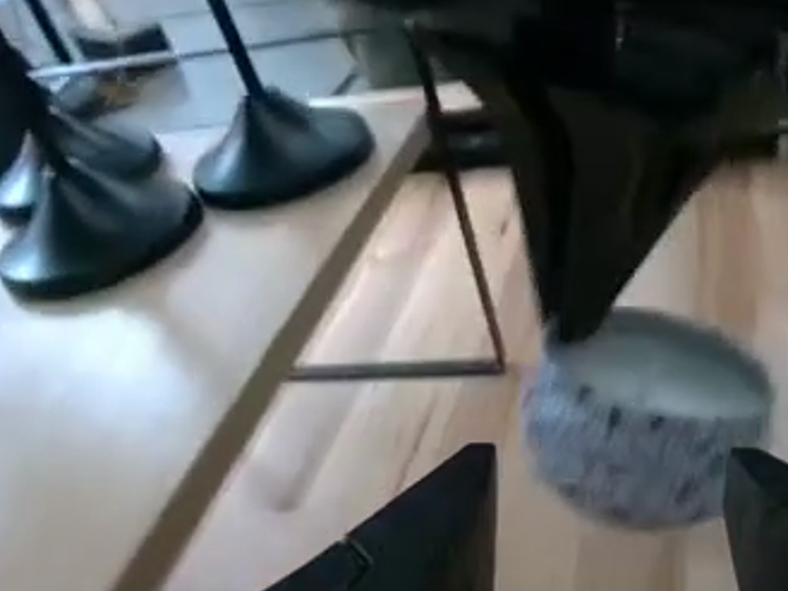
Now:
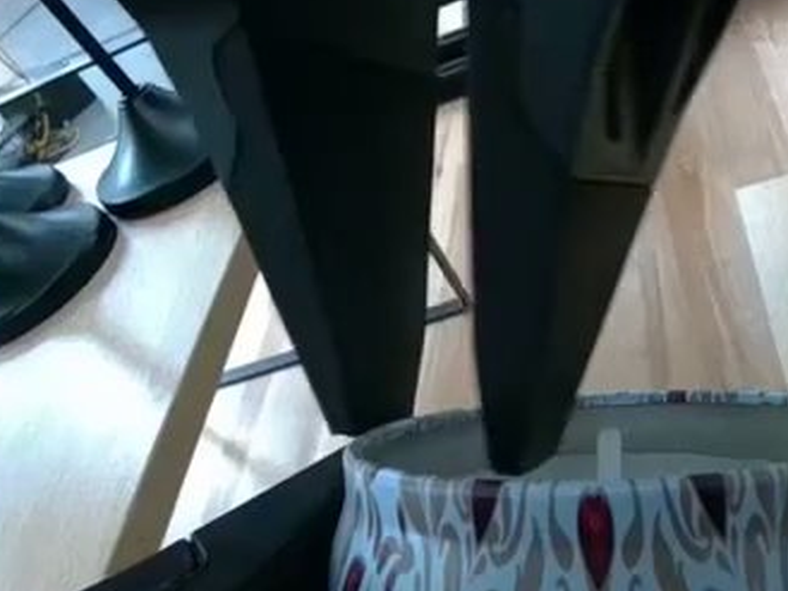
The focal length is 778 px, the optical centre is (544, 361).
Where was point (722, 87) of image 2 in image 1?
out of view
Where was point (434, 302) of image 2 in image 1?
[469, 356]
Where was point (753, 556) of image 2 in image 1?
moved
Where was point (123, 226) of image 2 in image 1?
[209, 212]
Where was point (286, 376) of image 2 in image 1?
[307, 388]
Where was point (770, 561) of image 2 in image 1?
moved
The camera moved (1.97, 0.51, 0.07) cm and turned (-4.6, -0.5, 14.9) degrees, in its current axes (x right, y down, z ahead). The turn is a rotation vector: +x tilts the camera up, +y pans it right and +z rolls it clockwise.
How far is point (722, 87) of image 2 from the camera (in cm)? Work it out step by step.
Match in image 1: out of view, so can't triangulate
Estimated depth ≈ 46.4 cm
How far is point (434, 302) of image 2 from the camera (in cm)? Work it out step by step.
Match in image 1: (469, 356)
Lens distortion: small
With the camera's turn undone = (469, 356) rotated by (4.6, 0.5, -14.9) degrees = (469, 313)
Parallax in x = 469 - 434 = 35 px
Pixels from centre = 469 - 544 = -75 px
Depth = (focal length × move right - pixels from centre × move ahead) / parallax = (778 × 1.97 - (-75) × 0.07) / 35 = (1532.66 - (-5.25)) / 35 = 1537.91 / 35 = 43.9 cm
